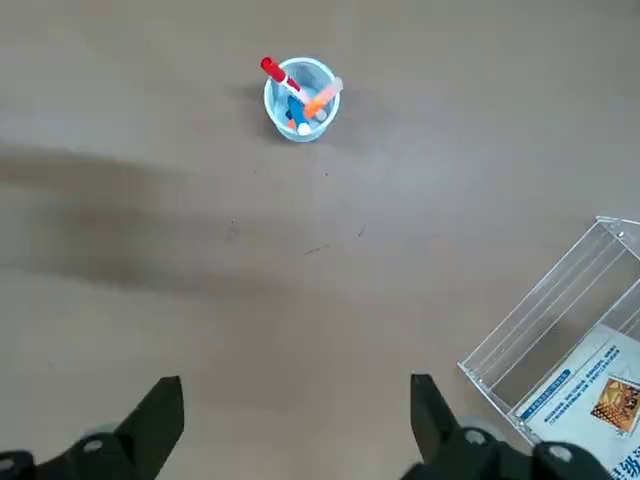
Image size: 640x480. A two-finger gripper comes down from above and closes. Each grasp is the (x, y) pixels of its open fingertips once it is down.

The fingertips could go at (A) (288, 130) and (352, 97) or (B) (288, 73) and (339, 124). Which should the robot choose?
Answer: A

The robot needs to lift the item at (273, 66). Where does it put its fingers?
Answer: [[282, 115], [345, 81]]

